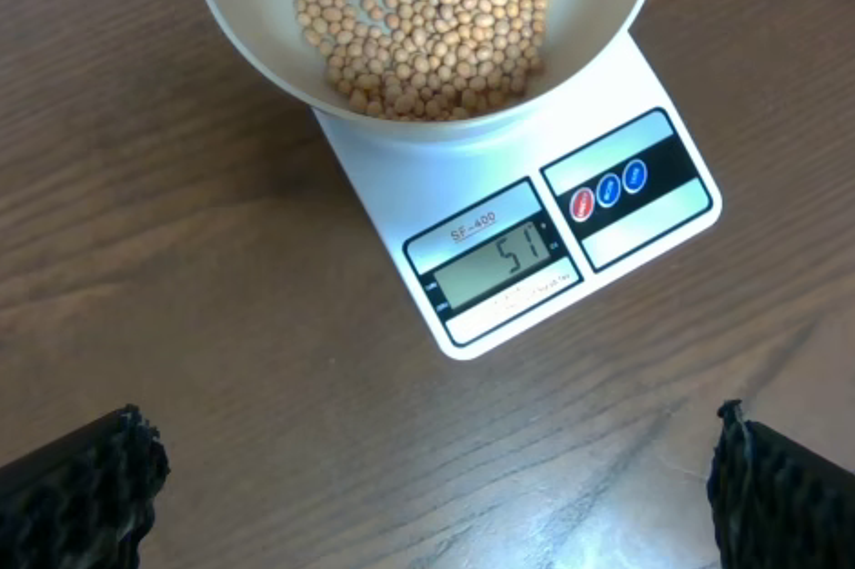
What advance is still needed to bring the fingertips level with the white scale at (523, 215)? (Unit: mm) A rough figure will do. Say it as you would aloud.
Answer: one hundred eighty-one millimetres
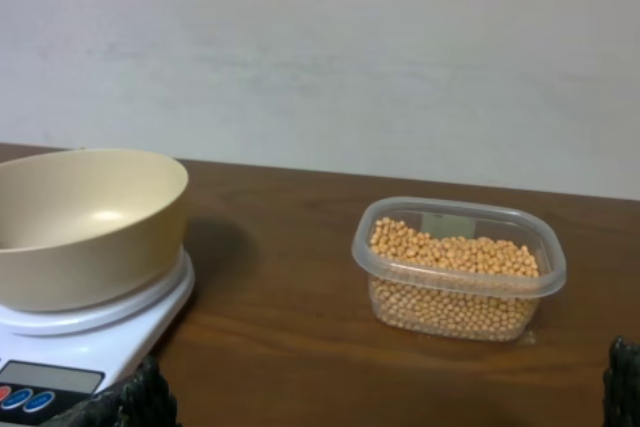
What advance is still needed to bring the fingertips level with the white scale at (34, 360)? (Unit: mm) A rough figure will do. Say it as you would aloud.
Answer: one hundred fifty millimetres
